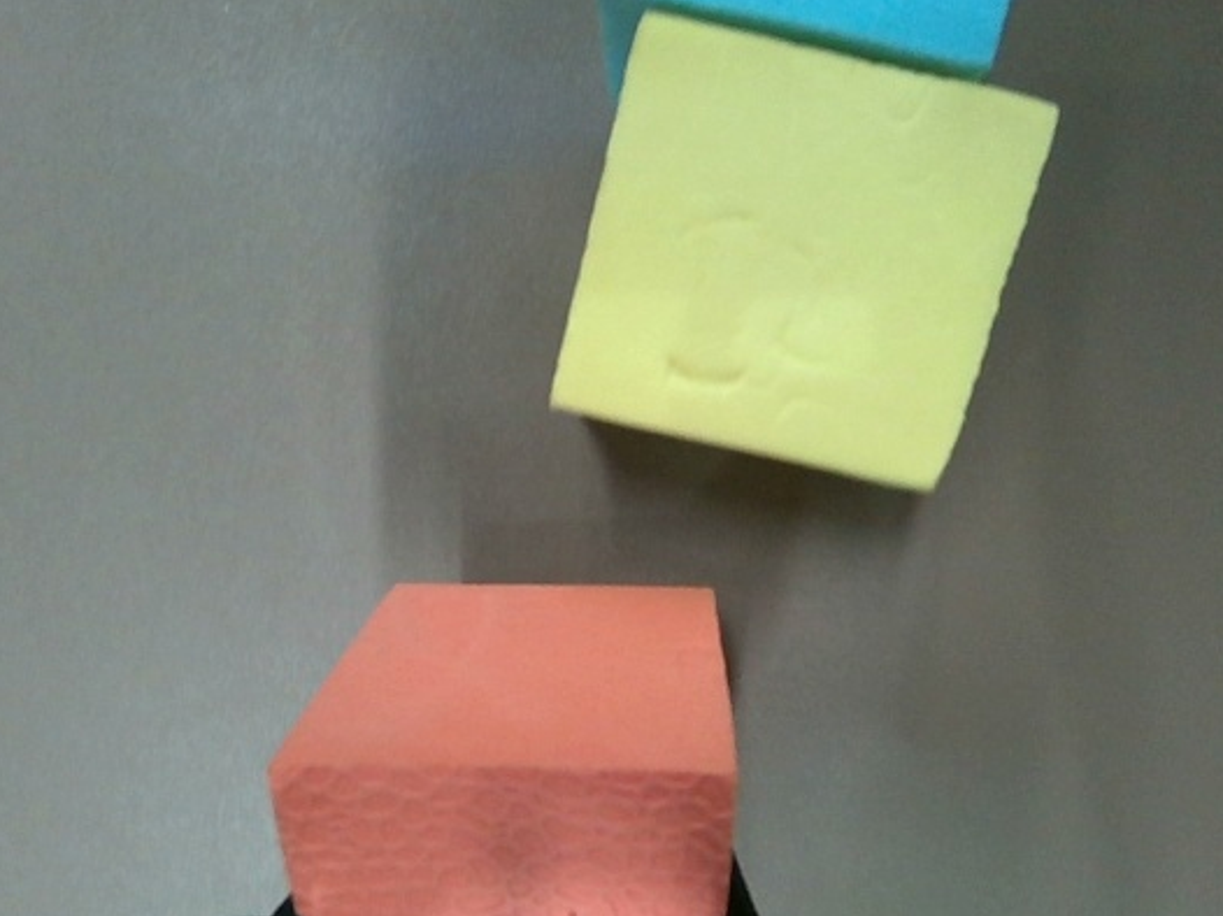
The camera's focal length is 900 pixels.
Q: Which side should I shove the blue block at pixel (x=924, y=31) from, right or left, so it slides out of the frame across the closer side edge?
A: left
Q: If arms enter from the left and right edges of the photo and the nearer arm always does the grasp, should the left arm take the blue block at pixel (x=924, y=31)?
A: no
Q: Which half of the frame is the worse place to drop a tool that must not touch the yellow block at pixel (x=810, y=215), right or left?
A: right
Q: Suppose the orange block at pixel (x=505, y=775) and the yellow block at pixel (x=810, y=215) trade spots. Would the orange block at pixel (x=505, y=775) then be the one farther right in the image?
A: yes
